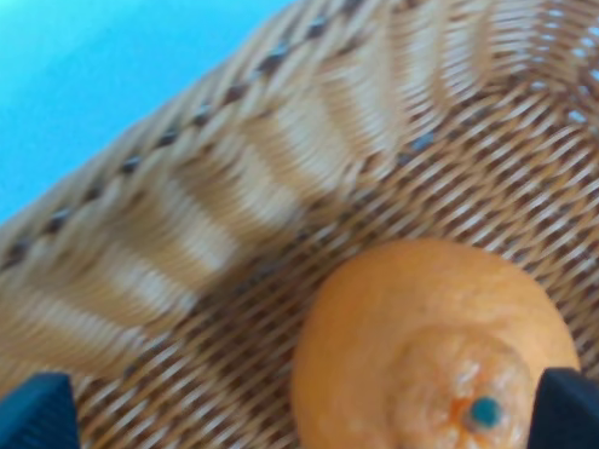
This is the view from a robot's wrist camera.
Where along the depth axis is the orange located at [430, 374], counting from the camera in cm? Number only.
17.6
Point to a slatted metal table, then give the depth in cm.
slatted metal table not visible
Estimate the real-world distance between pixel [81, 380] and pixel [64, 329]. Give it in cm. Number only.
3.9
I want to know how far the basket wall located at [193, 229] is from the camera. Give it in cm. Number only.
20.3
